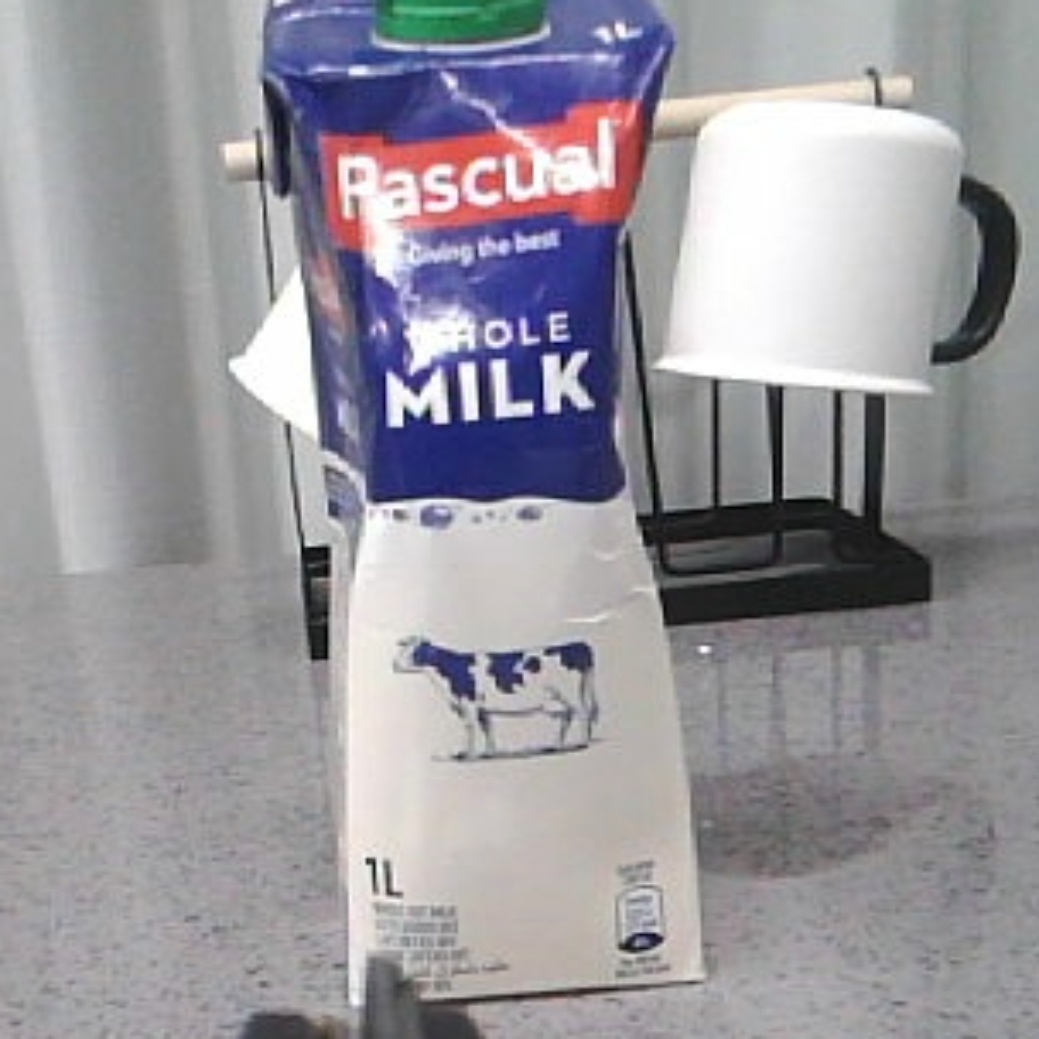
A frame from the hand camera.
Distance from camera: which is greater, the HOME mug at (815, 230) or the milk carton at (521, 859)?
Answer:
the HOME mug
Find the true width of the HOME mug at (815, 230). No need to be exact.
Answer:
9 cm
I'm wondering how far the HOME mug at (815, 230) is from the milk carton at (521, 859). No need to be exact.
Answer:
30 cm
